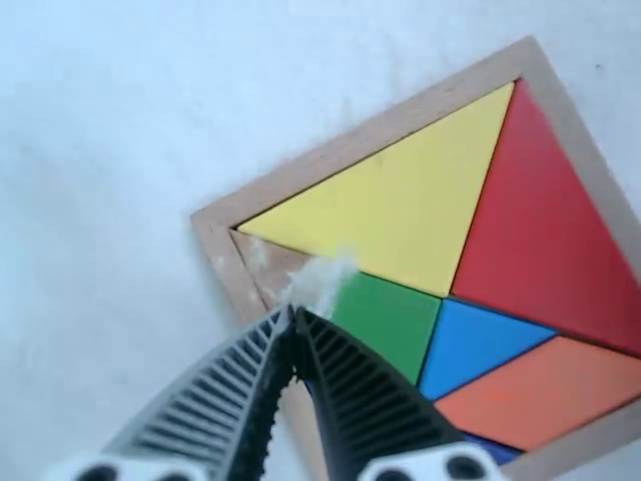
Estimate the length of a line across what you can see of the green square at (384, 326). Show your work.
True span ≈ 3.0 cm
Opposite edges: (334, 310), (429, 342)
Span in the image = √((429 − 334)² + (342 − 310)²) = 100 px
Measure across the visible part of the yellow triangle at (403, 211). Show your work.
True span ≈ 4.9 cm
Opposite edges: (373, 154), (447, 294)
Span in the image = √((447 − 373)² + (294 − 154)²) = 158 px
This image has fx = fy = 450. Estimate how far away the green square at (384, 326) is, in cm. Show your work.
Distance = focal length × true span / span in the image = 450 × 3.0 / 100 = 13.5 cm
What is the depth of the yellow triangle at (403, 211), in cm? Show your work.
Distance = focal length × true span / span in the image = 450 × 4.9 / 158 = 14.0 cm
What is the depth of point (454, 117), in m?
0.140
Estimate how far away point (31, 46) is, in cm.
16.4
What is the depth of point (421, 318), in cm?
13.7
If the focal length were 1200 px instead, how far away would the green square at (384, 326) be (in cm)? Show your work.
Distance = focal length × true span / span in the image = 1200 × 3.0 / 100 = 36.0 cm
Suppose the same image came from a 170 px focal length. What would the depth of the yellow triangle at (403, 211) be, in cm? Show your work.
Distance = focal length × true span / span in the image = 170 × 4.9 / 158 = 5.3 cm
